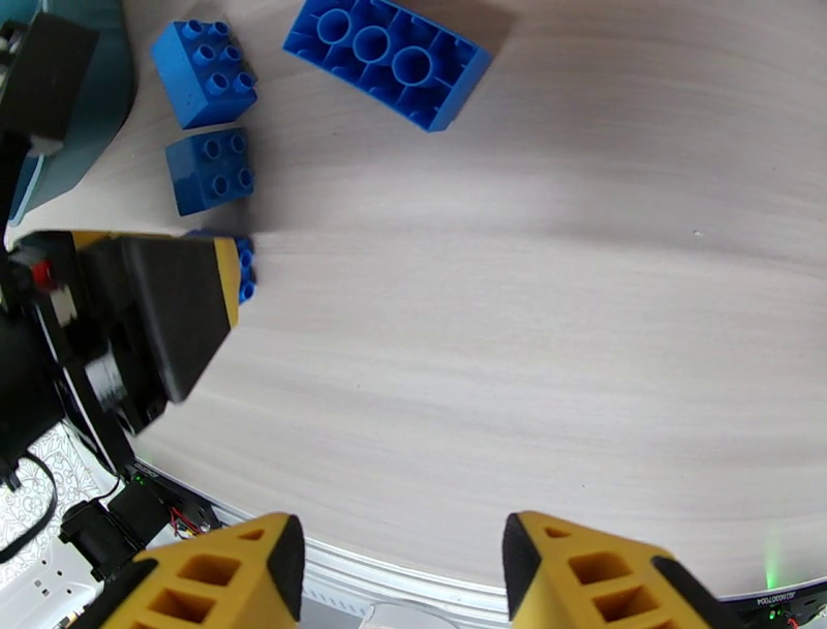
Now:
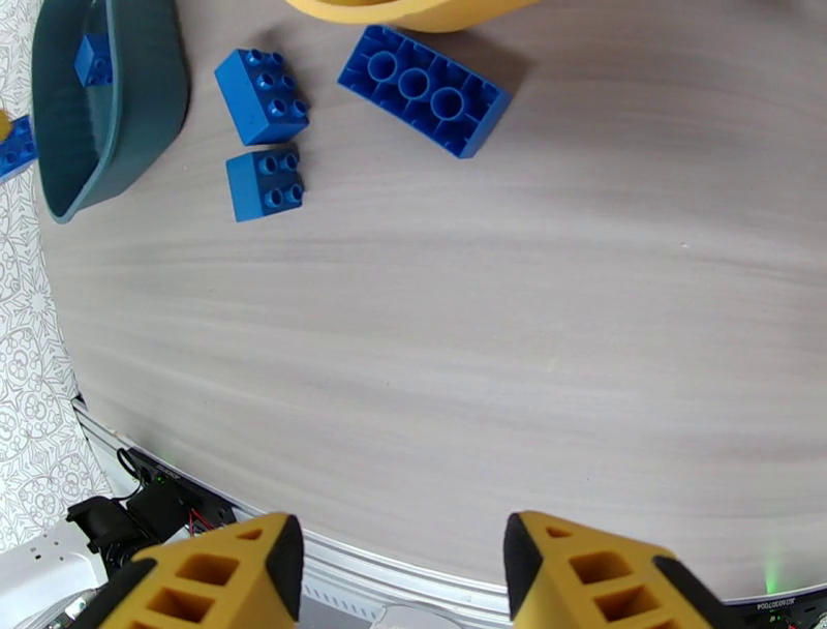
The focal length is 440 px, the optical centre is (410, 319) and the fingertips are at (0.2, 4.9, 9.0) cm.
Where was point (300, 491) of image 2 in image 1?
[278, 493]
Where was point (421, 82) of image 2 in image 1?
[380, 42]
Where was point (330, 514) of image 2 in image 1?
[314, 517]
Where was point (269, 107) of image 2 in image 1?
[208, 84]
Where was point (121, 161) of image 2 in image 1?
[67, 153]
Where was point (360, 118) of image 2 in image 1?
[313, 89]
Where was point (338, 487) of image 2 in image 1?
[318, 491]
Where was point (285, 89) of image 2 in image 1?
[229, 62]
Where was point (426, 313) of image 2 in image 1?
[397, 310]
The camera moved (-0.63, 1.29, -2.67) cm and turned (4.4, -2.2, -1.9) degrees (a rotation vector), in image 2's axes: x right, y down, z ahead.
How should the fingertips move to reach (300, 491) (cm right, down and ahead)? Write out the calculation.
Same point in image 1: (278, 493)
Lens distortion: small
With the camera's turn undone = (278, 493) rotated by (-4.4, 2.2, 1.9) degrees = (286, 527)
Disparity in y = 527 - 491 = 36 px
Pixels from centre = 527 - 319 = 208 px
Depth = (focal length * move down - pixels from centre * move ahead) / disparity = (440 * 1.29 - 208 * (-2.67)) / 36 = (567.6 - (-555.36)) / 36 = 1122.96 / 36 = 31.2 cm
Right of the camera: about -8.5 cm
Down from the camera: about 13.3 cm
From the fingertips = (right, down, depth) - fingertips = (-8.5, 13.3, 31.2) - (0.2, 4.9, 9.0) = (-8.7, 8.4, 22.2) cm
Would closing now pinch that exact spot? no
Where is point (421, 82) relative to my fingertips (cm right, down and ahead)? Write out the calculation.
Same point in image 1: (380, 42)
Lens distortion: too large to triangulate
Depth by eye: about 15.3 cm
Right of the camera: about 0.4 cm
Down from the camera: about -9.3 cm
From the fingertips = (right, down, depth) - fingertips = (0.4, -9.3, 15.3) - (0.2, 4.9, 9.0) = (0.2, -14.2, 6.3) cm
Would closing now pinch that exact spot? no
